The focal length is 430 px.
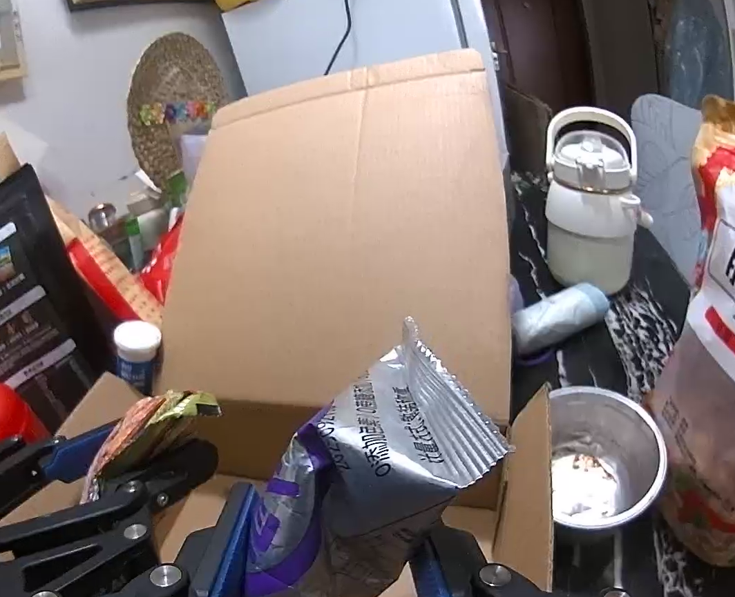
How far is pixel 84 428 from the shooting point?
0.716 ft

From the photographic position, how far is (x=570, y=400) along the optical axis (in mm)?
248

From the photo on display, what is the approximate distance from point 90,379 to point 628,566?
40.6 cm

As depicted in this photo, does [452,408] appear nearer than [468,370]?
Yes

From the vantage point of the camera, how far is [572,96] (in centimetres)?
300.6

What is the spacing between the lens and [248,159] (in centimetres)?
30.2

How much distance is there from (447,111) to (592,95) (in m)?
3.657

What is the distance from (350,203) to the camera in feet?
0.849

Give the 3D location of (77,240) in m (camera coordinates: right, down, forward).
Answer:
(-0.211, -0.053, 0.261)

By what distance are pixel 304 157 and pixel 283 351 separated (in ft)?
0.448

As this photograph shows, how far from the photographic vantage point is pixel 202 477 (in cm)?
14.7

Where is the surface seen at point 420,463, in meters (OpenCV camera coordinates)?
(0.010, 0.029, 0.071)

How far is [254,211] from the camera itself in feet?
0.924

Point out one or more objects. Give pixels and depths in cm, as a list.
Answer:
- metal cup (602, 462): 24.3 cm
- white flask (592, 214): 36.3 cm
- silver-and-purple packet (395, 435): 7.7 cm

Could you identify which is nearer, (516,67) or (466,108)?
(466,108)

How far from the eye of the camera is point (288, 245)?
26.4cm

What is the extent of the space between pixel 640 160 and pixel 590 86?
10.403 ft

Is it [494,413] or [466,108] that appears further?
[466,108]
